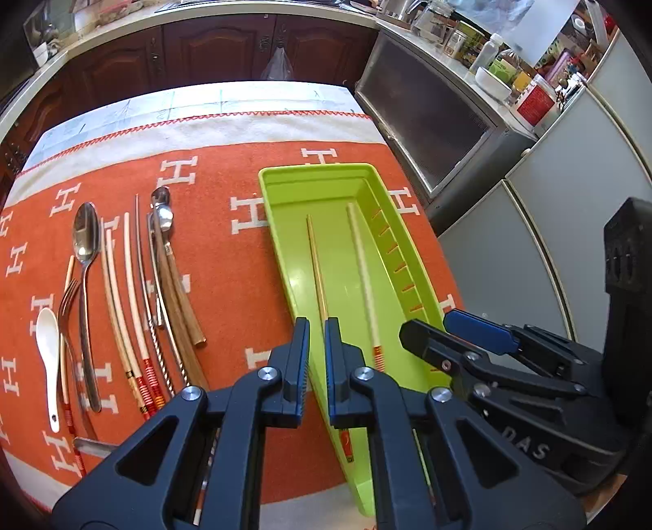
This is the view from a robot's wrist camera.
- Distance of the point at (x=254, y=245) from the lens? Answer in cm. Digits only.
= 22.8
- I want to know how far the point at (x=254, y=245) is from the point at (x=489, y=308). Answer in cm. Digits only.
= 68.9
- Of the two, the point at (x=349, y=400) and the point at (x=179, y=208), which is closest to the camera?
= point at (x=349, y=400)
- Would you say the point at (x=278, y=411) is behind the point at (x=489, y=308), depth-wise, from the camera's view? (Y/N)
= N
